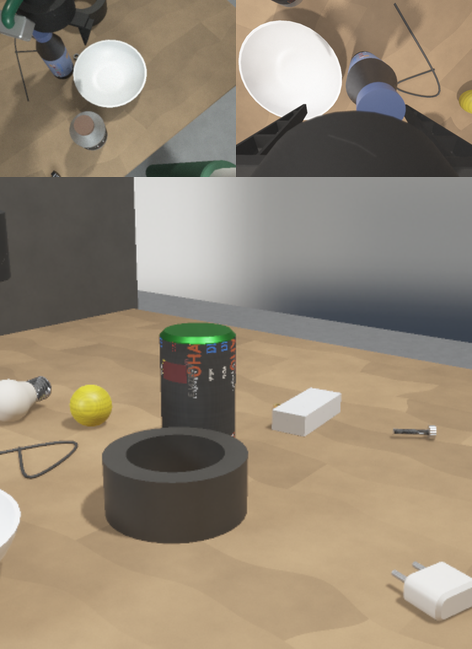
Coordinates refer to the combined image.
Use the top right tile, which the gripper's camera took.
[request] What's the depth of the bottle at pixel (375, 91) in this frame?
A: 24cm
B: 13cm
C: 7cm
D: 43cm
[reply] C: 7cm
[request] What is the Euclidean distance between the spot at (250, 44) and the bowl at pixel (290, 69)?
A: 6cm
B: 18cm
C: 12cm
D: 9cm
[reply] A: 6cm
[request] Looking at this photo, what's the depth of the bowl at pixel (290, 69)?
A: 22cm
B: 12cm
[reply] A: 22cm
[request] Looking at this photo, what's the depth of the spot at (336, 30)?
A: 35cm
B: 20cm
[reply] B: 20cm
[request] What's the depth to the spot at (291, 76)?
A: 36cm
B: 59cm
C: 22cm
D: 95cm
[reply] C: 22cm
